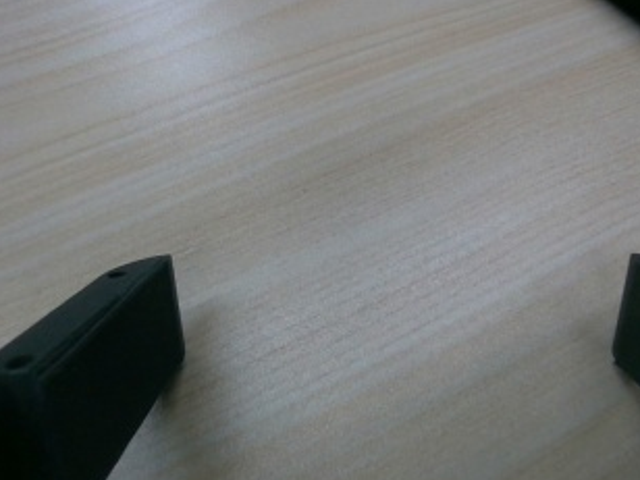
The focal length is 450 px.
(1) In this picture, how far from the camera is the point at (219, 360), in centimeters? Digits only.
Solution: 10.3
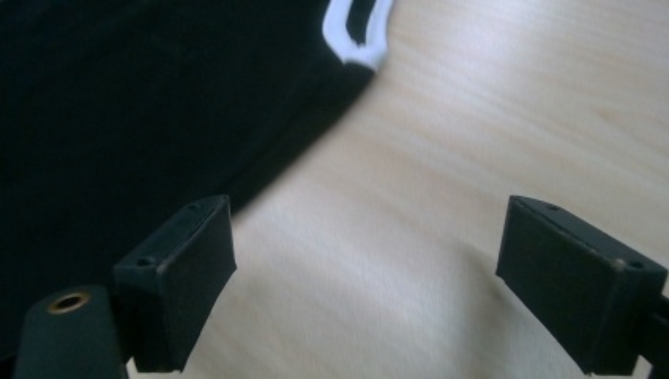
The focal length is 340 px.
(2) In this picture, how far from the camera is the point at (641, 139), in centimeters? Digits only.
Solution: 14.0
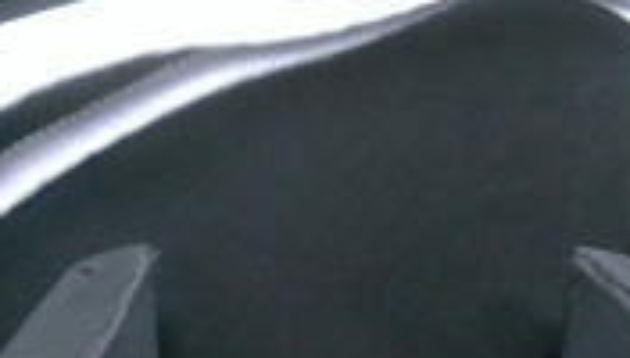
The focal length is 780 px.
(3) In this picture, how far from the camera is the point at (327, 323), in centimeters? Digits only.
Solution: 11.7
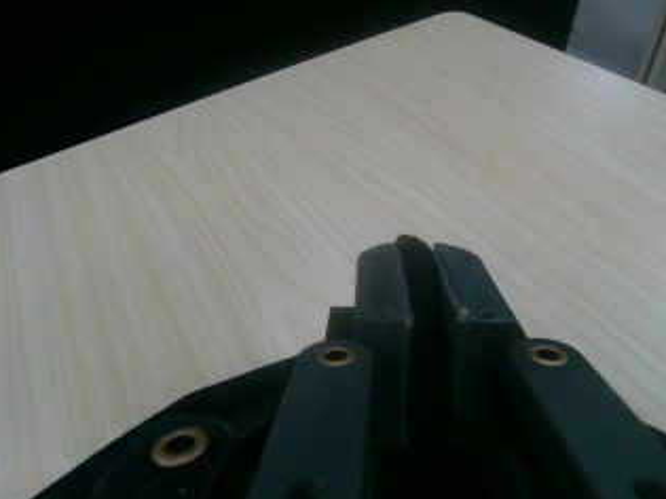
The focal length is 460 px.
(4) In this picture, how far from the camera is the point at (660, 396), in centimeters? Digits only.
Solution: 19.9
